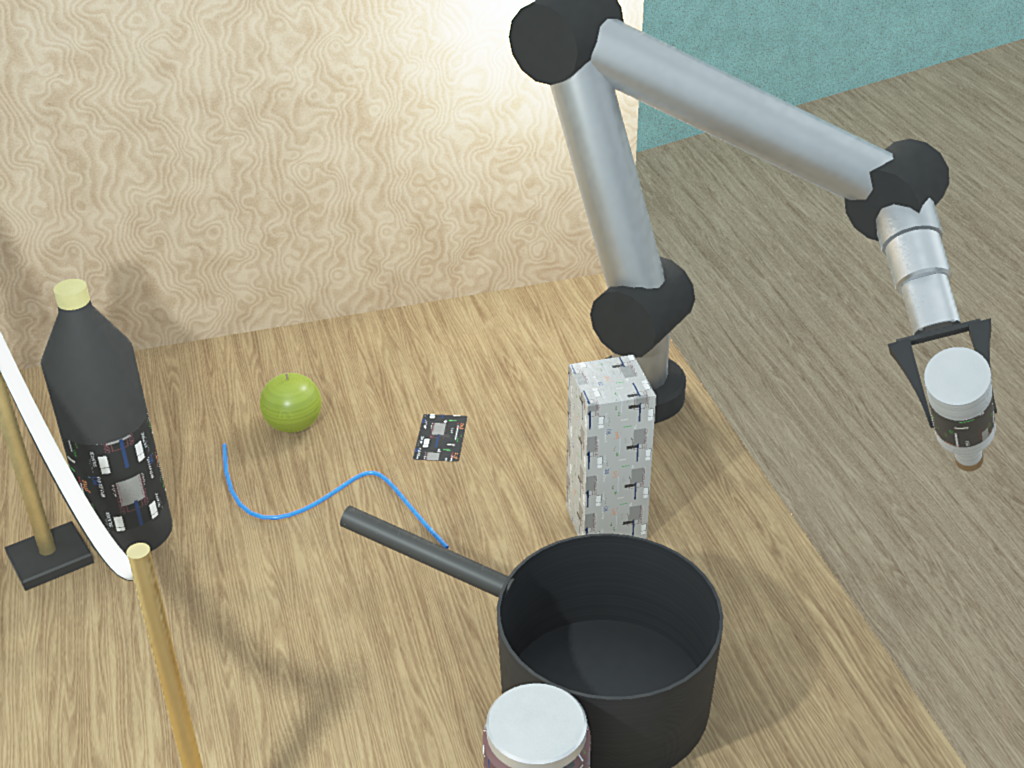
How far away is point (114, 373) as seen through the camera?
49.26 inches

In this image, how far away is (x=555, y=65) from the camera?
1352 mm

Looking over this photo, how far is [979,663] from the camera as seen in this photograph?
241.4cm

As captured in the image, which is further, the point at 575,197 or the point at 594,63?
the point at 575,197

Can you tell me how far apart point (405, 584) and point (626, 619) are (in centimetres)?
23.1

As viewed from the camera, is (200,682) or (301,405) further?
(301,405)

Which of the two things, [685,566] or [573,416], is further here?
[573,416]

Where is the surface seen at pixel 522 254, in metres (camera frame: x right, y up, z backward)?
(0.014, 0.177, -1.772)

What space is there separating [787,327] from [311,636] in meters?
2.26

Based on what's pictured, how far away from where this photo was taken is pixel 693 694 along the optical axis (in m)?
1.11

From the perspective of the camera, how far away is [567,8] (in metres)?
1.33

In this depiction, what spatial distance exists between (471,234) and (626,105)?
0.26m

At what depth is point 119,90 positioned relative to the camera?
1490mm

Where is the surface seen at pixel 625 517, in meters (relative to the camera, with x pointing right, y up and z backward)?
(0.119, -0.140, -1.360)

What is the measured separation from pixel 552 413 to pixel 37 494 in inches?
23.29

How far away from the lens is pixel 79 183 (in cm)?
154.0

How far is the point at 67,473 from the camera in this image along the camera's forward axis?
3.454ft
